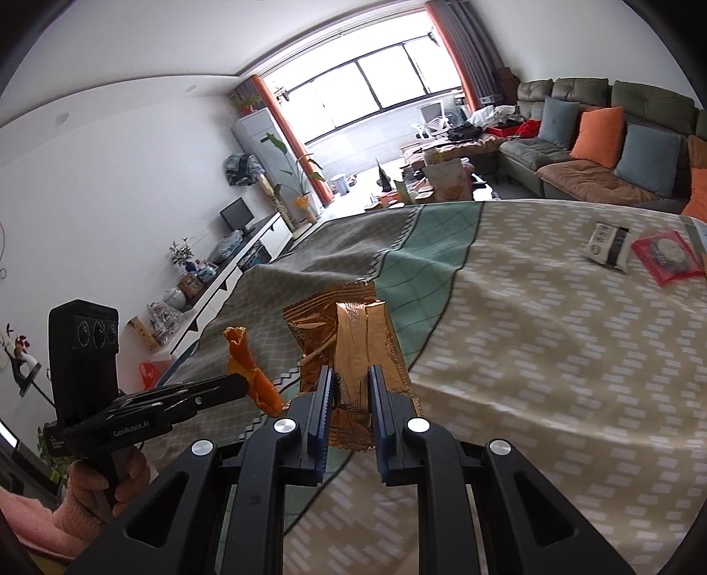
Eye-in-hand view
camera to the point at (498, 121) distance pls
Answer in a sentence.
The point at (498, 121) is at a depth of 1.74 m.
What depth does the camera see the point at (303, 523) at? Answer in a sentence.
The point at (303, 523) is at a depth of 0.11 m.
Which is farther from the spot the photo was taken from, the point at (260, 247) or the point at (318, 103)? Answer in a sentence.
Depth comparison of the point at (260, 247) and the point at (318, 103): the farther is the point at (318, 103).
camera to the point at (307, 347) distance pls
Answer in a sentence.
From the viewpoint of this photo, the point at (307, 347) is 0.15 m away.
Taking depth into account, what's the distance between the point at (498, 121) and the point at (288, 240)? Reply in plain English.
Straight-line distance, the point at (498, 121) to the point at (288, 240): 2.40 m.
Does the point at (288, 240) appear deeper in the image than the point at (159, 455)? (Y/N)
Y
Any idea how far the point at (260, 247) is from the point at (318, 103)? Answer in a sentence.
The point at (318, 103) lies at a distance from the point at (260, 247) of about 3.09 m.
